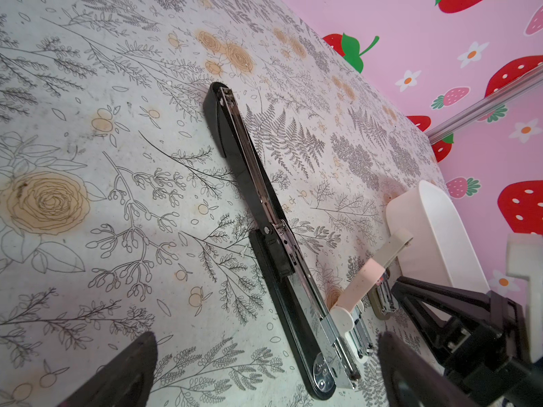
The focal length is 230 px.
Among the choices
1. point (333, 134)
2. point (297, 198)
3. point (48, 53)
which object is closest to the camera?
point (48, 53)

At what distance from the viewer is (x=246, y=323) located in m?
0.182

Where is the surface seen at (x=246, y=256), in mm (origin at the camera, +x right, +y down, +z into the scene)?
(-23, 45, 204)

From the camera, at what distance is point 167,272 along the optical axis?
16.3 cm

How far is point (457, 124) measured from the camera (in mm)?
784

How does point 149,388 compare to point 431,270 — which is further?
point 431,270

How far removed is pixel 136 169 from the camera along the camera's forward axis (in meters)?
0.176

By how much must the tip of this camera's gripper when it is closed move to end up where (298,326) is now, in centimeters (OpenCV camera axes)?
(2.5, 4.7, 10.4)

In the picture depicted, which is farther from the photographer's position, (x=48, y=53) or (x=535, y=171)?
(x=535, y=171)

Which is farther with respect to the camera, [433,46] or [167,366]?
[433,46]

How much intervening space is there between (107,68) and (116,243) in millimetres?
141

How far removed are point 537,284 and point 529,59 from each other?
0.789 metres

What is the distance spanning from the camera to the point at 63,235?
13.6cm

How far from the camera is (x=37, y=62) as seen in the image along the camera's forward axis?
16.4 centimetres

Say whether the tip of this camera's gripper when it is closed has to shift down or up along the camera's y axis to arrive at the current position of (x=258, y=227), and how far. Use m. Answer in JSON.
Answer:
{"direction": "up", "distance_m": 0.032}

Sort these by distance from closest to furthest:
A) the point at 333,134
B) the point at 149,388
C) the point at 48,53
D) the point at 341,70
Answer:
1. the point at 149,388
2. the point at 48,53
3. the point at 333,134
4. the point at 341,70

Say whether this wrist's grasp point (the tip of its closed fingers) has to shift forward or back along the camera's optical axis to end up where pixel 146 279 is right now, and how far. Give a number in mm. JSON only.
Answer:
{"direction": "forward", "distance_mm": 61}

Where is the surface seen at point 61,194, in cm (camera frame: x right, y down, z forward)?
(-13.3, -0.5, 14.3)

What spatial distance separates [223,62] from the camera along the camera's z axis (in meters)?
0.285

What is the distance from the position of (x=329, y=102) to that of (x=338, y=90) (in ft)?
0.227

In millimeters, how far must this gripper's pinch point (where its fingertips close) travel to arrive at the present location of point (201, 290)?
95

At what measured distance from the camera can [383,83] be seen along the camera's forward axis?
0.667 m

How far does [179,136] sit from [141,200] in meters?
0.069

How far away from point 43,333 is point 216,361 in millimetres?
101

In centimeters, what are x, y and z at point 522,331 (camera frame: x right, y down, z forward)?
(22.1, 10.5, 19.8)

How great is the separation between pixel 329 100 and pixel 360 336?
36.6cm

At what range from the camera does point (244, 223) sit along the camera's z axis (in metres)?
0.216
